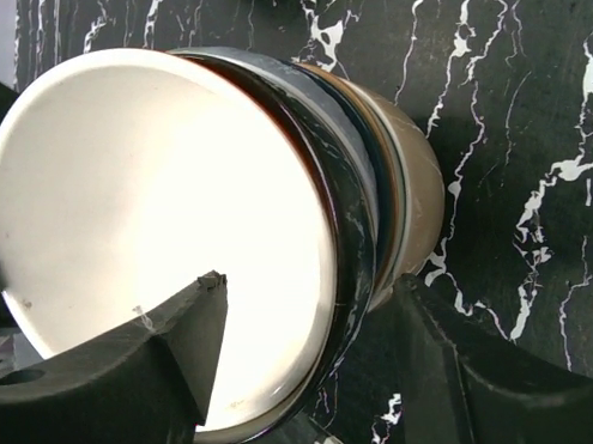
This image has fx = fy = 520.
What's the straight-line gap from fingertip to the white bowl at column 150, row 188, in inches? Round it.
3
